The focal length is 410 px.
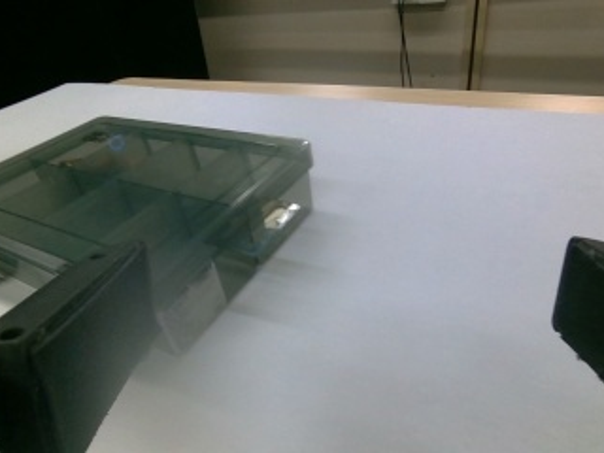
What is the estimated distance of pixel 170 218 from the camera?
0.201m

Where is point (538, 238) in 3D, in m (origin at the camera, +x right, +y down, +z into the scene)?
(0.126, 0.007, 0.214)

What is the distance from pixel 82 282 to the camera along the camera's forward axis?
0.235ft

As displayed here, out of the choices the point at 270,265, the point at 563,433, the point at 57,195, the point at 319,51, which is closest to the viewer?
the point at 563,433

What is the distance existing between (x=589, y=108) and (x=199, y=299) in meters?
0.407

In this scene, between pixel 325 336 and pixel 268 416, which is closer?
pixel 268 416

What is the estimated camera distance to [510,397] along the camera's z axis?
0.483 ft

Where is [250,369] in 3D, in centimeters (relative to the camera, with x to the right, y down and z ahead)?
(-2.2, 6.0, 17.5)

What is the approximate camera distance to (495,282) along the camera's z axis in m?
0.193

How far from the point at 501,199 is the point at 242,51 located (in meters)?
1.613

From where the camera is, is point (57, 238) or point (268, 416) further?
point (57, 238)

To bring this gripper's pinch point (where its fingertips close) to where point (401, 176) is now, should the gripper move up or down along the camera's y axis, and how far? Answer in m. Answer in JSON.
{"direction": "up", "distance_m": 0.041}

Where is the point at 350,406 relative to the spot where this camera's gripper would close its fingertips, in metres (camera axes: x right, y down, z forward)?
(0.006, 0.062, 0.042)

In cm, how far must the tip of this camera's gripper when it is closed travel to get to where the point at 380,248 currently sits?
11.7

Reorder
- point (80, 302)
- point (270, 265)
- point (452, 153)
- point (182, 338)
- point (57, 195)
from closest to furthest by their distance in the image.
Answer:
point (80, 302)
point (182, 338)
point (270, 265)
point (57, 195)
point (452, 153)

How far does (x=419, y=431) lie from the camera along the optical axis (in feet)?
0.469

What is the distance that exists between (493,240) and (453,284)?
4.1cm

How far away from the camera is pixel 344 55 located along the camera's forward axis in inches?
59.59

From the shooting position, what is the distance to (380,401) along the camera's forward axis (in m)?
0.154

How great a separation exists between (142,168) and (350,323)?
16.2 centimetres

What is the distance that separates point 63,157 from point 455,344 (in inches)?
11.54

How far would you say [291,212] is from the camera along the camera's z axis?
23.9 cm

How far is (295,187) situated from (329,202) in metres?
0.040

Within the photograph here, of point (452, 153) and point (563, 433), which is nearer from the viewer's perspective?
point (563, 433)

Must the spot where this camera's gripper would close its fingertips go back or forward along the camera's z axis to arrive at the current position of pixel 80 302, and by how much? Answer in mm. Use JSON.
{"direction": "back", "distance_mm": 45}

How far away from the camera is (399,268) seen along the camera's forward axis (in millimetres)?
210

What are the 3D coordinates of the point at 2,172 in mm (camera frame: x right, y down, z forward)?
(-198, -36, 276)
